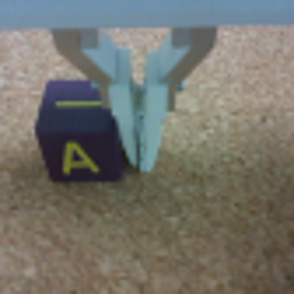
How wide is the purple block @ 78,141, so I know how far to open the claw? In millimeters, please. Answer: 32 mm
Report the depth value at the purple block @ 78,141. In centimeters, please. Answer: 15.3 cm
